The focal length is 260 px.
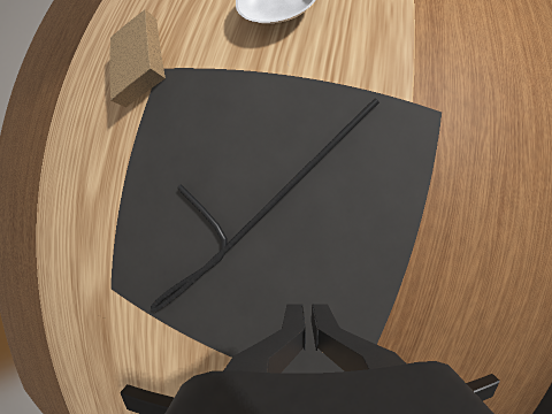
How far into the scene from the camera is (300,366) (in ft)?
0.796

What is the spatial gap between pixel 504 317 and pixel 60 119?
1626 millimetres

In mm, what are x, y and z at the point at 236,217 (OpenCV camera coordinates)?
(-41, 11, 262)

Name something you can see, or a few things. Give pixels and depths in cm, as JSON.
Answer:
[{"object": "box", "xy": [135, 59], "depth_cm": 26.9}]

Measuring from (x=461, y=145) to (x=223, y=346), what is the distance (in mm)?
1042

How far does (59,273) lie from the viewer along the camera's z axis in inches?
14.26

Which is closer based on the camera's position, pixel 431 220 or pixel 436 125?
pixel 436 125

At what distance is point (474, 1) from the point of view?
734mm

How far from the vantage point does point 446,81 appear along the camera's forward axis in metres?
0.812

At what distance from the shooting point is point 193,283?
0.275 metres

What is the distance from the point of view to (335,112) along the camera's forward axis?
23.7 centimetres

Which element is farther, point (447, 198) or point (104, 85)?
point (447, 198)

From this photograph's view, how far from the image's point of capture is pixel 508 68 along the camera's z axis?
714 mm

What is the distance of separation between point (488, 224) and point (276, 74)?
1.014m

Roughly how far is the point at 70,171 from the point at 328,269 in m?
0.445

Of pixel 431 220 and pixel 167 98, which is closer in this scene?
pixel 167 98

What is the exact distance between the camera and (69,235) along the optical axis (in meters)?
0.347

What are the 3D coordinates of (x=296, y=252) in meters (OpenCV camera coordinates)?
(0.019, 0.044, 0.245)
